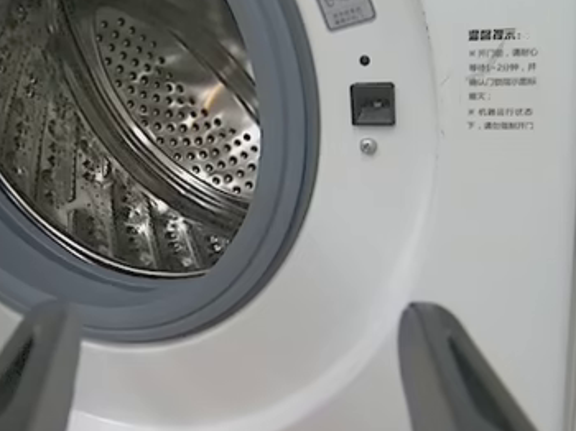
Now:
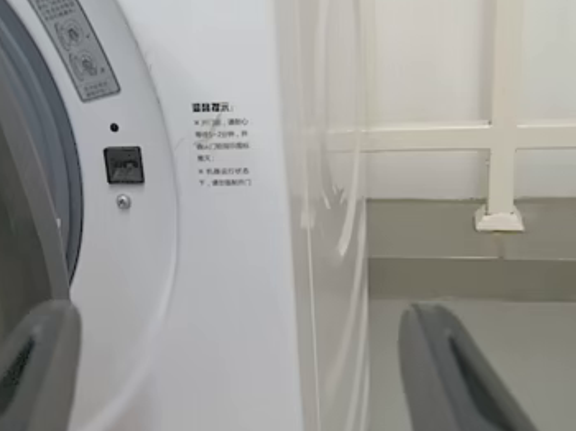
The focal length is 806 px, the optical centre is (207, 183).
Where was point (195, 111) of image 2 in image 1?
[471, 39]
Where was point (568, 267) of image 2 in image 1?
out of view
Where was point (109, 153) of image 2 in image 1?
[355, 91]
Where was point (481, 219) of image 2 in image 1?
out of view
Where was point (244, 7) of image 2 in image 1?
out of view
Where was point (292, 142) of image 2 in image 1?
out of view
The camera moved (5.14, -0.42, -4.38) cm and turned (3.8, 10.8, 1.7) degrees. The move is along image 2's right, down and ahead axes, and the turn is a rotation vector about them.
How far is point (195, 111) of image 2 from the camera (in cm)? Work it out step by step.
Same point in image 1: (471, 39)
Lens distortion: small
Corrected for the turn = (471, 39) rotated by (-3.8, -10.8, -1.7) degrees = (306, 93)
Disparity in x = 306 − 195 = 111 px
Pixels from centre = 306 − 207 = 99 px
Depth = (focal length × move right − pixels from centre × move ahead) / disparity = (806 × 5.14 − 99 × (-4.38)) / 111 = (4142.84 − (-433.62)) / 111 = 4576.46 / 111 = 41.2 cm
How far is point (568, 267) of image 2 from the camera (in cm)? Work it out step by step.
Same point in image 1: out of view, so can't triangulate
Depth by eye ≈ 112.6 cm
